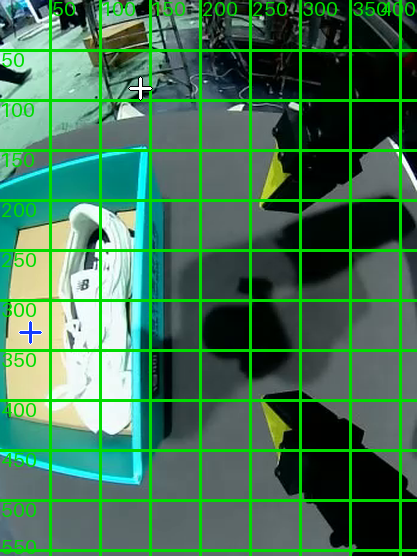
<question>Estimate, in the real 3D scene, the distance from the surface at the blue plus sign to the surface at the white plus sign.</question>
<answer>approximately 205.8 cm</answer>
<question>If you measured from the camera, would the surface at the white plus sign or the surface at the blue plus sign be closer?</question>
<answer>the surface at the blue plus sign</answer>
